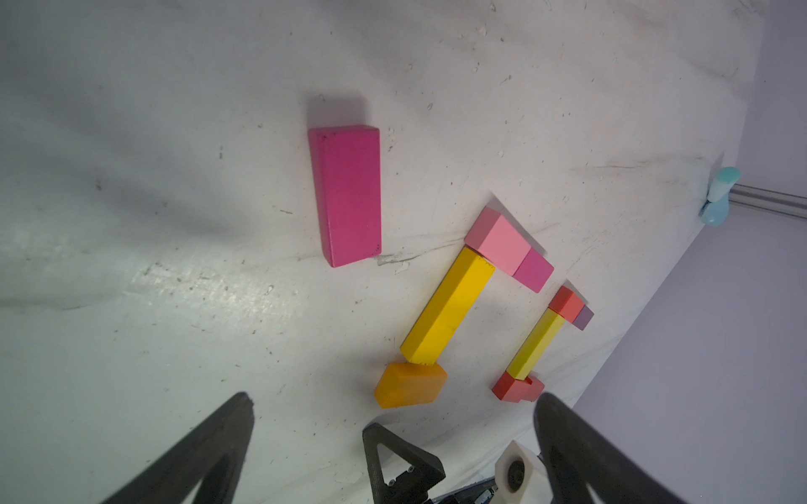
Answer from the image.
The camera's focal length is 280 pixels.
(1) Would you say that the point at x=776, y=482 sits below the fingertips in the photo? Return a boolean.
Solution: true
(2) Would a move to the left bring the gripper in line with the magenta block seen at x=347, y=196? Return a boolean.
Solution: true
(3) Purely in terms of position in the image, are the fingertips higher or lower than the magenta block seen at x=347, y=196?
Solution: lower
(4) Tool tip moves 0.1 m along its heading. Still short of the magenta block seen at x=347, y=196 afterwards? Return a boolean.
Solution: false
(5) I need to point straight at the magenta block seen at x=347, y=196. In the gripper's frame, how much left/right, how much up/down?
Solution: 0.022 m to the left / 0.049 m up
